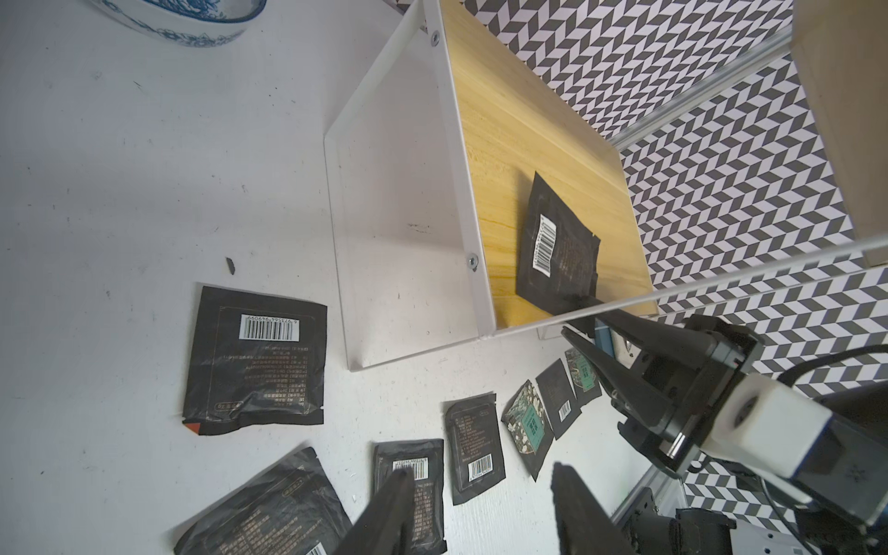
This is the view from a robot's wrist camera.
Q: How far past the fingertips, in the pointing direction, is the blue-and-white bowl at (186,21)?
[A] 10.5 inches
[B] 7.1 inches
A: [B]
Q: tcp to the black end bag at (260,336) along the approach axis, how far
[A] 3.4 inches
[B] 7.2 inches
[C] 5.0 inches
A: [C]
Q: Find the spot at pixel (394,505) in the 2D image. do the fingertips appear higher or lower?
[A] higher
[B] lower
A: [A]
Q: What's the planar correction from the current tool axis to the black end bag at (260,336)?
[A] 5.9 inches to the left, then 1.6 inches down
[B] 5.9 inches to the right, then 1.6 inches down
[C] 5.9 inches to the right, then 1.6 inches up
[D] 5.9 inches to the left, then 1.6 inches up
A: [A]
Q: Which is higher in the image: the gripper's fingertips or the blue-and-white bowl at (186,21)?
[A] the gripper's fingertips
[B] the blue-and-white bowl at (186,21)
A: [B]
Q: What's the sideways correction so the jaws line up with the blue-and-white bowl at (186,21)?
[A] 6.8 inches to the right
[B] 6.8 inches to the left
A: [B]
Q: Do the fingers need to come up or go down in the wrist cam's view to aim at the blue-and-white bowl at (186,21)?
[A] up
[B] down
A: [A]
